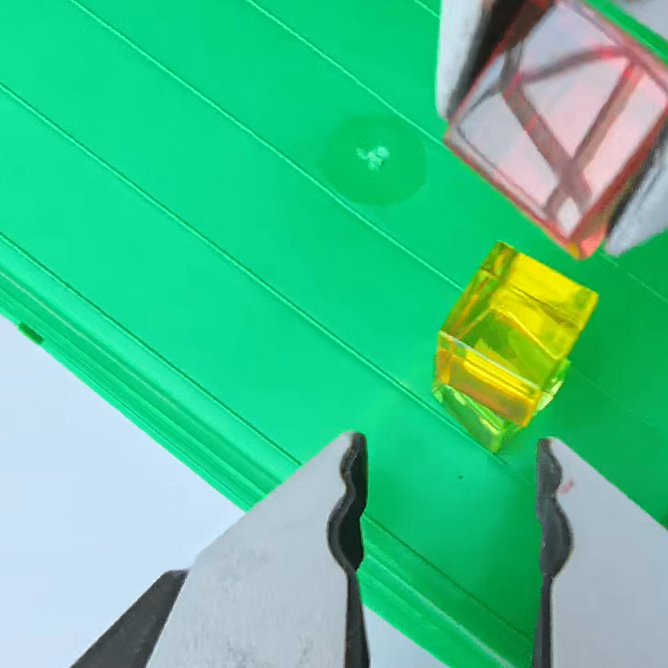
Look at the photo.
Operator: depth from camera for the red cube at <566, 121>
Report lengths in mm. Roughly is fine.
Robot: 93
Operator: From the camera, how far is the green plastic box at <155, 153>, in mm? Roughly is fine.
Robot: 217
Operator: What's the z-distance of point <446, 358> from the camera, in mm? Roughly is fine.
Robot: 146
Operator: Quick check: how far is the red cube at <566, 121> from the green plastic box at <155, 153>, in mm? Roughly is fine.
Robot: 149
Operator: how far behind point <502, 335>, depth-wise, is point <405, 28>, in mm? Roughly is fine.
Robot: 90
